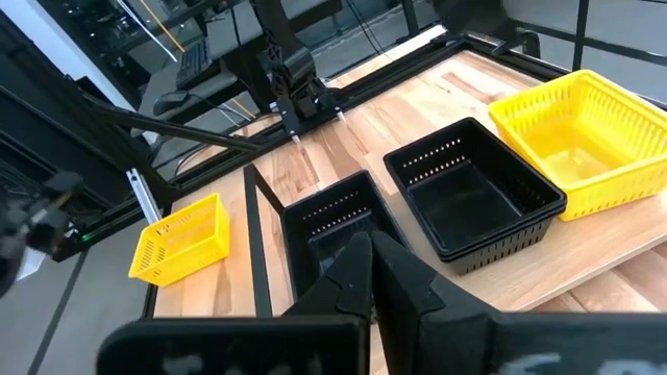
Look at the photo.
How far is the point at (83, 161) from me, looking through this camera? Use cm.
about 284.8 centimetres
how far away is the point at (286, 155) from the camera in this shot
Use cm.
about 70.3 centimetres
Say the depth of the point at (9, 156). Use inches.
about 91.4 inches
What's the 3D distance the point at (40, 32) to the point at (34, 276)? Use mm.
about 2146 millimetres
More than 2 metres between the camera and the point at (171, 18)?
yes
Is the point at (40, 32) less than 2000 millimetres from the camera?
no
